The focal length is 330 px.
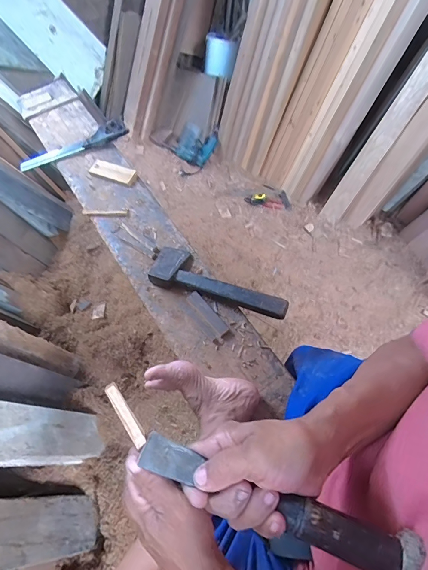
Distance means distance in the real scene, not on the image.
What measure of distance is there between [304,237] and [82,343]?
1.11 m

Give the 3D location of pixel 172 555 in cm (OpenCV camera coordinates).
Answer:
(-3.5, 22.7, 27.6)

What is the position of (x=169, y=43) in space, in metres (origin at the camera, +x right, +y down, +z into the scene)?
(-0.204, -1.124, 1.525)

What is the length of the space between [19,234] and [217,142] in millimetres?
1047

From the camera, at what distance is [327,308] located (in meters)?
1.45

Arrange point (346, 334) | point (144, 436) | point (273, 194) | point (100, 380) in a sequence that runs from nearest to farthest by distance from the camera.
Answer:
1. point (144, 436)
2. point (100, 380)
3. point (346, 334)
4. point (273, 194)

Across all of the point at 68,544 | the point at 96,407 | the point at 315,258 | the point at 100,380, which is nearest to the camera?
the point at 68,544

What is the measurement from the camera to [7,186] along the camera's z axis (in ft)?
4.18

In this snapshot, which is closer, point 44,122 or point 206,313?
point 206,313

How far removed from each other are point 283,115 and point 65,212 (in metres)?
1.06

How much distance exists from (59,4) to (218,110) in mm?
830

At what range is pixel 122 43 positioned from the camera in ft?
5.06

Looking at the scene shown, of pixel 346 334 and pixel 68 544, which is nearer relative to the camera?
pixel 68 544

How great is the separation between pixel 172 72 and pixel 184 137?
1.042ft

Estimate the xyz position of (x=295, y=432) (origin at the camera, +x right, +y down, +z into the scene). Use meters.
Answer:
(0.069, 0.126, 0.279)

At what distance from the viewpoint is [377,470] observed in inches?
13.05

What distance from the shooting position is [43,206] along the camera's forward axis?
140.3 cm

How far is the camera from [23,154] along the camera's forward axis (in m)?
1.39

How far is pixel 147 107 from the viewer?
1.68m

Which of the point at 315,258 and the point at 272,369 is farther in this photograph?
the point at 315,258

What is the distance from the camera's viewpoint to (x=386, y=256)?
158.6 cm

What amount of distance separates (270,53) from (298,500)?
1.32 m

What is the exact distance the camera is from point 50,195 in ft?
4.83
